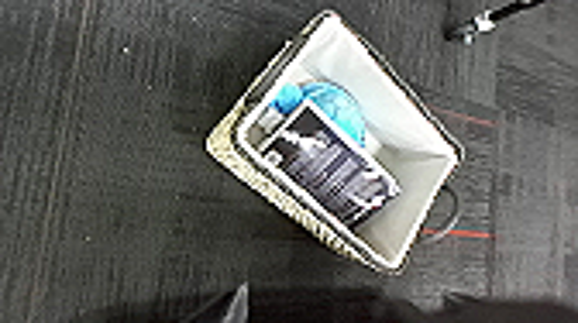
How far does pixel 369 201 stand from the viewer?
591 mm

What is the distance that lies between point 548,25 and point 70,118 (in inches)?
56.16

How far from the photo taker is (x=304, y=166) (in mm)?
556

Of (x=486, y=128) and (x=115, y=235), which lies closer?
(x=115, y=235)

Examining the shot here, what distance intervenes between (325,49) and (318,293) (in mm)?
503

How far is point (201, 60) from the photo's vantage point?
586 mm

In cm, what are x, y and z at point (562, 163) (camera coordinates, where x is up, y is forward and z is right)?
(2.4, 105.5, 95.6)

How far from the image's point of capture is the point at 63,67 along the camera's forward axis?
498 millimetres

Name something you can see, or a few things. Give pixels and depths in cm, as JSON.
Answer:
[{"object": "small beige woven basket", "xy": [345, 156], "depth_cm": 55.1}]

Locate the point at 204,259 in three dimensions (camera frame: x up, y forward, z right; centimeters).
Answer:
(-16.8, 57.8, -15.1)

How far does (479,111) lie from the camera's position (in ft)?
2.942

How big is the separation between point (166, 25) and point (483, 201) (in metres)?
0.929

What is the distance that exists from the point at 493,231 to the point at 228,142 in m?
0.855

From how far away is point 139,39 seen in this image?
0.544 m

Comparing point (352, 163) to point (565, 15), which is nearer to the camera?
point (352, 163)

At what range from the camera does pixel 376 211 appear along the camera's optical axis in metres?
0.602

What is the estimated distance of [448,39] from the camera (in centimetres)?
84.4

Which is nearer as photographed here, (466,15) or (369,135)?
(369,135)
